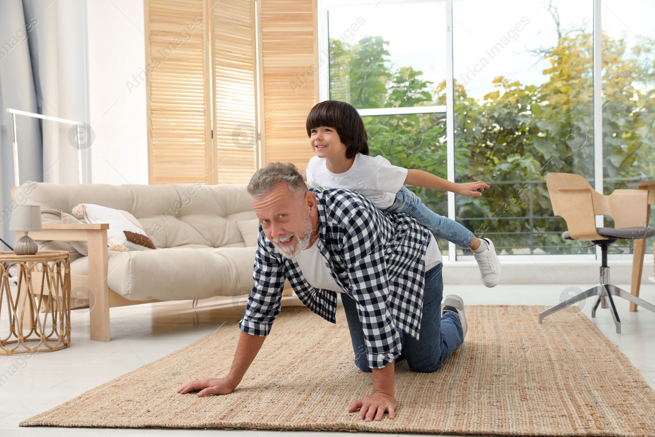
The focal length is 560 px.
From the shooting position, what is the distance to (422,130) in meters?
5.16

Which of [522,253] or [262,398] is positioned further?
[522,253]

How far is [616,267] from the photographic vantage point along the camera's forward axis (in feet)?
14.8

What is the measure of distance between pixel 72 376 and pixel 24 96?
3523 mm

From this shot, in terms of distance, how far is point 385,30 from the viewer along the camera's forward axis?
5184 millimetres

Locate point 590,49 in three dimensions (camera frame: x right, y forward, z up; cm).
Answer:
(230, 486, 147)

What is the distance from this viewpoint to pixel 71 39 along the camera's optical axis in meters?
4.98

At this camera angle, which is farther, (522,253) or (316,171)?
(522,253)

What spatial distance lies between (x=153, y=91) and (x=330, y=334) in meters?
2.87

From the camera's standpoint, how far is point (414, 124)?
5164 millimetres

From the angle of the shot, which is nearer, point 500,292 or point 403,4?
point 500,292

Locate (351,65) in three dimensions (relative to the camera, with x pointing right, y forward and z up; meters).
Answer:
(0.23, 5.27, 1.45)

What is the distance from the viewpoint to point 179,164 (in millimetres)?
4598

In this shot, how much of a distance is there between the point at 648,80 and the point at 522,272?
196cm

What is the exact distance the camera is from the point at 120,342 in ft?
8.60

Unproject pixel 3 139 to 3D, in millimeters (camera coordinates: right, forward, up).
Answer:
(-2716, 4664, 667)

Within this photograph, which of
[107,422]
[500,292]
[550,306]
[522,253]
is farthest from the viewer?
[522,253]

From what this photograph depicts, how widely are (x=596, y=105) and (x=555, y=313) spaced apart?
8.37 feet

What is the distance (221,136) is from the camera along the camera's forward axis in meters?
4.65

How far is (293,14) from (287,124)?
940mm

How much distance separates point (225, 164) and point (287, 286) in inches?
66.0

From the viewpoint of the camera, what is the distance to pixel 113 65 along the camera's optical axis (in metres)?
5.05

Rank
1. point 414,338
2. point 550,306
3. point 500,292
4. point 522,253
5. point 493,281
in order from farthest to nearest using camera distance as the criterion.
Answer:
point 522,253 → point 500,292 → point 550,306 → point 493,281 → point 414,338
